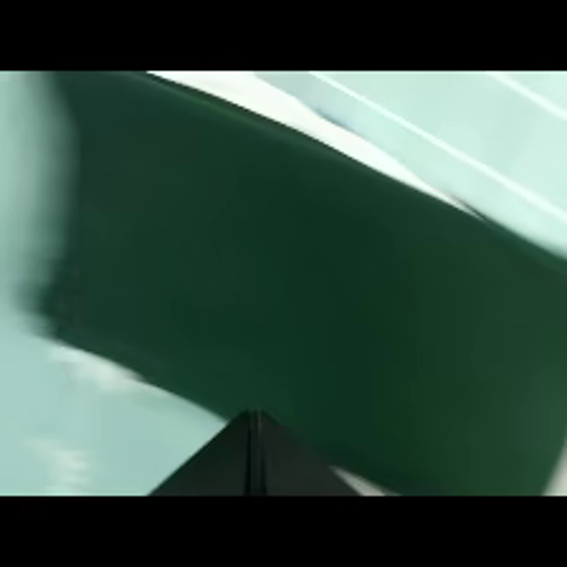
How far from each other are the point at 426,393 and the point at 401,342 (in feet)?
0.129

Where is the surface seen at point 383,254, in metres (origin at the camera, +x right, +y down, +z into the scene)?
(0.090, -0.040, 0.382)

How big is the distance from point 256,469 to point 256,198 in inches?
10.09

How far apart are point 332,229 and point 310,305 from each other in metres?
0.052

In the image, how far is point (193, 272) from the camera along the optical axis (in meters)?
0.396

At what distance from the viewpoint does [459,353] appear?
38.9 centimetres

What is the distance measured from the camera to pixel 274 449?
160 millimetres

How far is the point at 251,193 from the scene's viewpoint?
38.2 centimetres

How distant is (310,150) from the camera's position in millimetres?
377

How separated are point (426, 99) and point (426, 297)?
5.11 inches

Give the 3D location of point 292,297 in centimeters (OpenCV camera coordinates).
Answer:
(3.1, -1.2, 39.0)

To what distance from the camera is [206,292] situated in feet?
1.302

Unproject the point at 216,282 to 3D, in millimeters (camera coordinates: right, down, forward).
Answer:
(-20, -22, 395)

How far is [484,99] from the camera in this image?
380 mm

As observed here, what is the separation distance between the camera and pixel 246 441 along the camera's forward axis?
6.57 inches

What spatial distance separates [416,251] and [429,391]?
0.095m

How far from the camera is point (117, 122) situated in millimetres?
385

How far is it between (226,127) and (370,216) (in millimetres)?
111
